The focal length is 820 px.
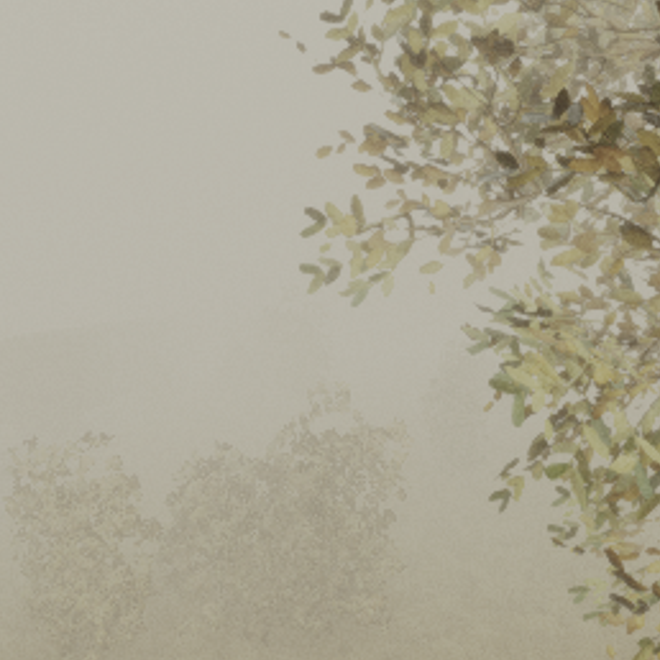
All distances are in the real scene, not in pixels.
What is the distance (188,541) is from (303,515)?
270cm

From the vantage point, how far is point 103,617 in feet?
46.0

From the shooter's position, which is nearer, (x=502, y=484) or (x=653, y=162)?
(x=653, y=162)

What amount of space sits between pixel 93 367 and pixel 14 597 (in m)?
22.2

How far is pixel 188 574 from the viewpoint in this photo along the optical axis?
1747 cm

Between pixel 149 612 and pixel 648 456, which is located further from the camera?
pixel 149 612

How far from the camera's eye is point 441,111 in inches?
152

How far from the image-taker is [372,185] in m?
4.18

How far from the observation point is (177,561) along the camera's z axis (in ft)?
56.3

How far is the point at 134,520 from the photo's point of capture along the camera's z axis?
14066 mm

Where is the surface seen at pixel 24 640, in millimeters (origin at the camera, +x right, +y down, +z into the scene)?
(-5811, 5774, 15531)

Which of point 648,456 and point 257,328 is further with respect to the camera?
point 257,328

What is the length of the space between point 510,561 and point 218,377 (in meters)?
34.2

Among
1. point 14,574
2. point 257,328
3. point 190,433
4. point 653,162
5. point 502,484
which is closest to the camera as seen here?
point 653,162

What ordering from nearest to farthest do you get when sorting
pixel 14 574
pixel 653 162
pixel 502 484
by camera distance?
pixel 653 162 < pixel 14 574 < pixel 502 484

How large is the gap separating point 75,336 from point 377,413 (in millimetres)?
15101

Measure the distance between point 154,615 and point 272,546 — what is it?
144 inches

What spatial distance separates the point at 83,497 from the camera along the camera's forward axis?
559 inches

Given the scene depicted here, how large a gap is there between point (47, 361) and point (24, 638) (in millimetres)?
20669

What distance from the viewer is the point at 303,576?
15.2 meters

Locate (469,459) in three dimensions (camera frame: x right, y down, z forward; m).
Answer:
(4.51, 4.21, 28.77)

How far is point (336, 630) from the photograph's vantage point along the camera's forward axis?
16544 millimetres
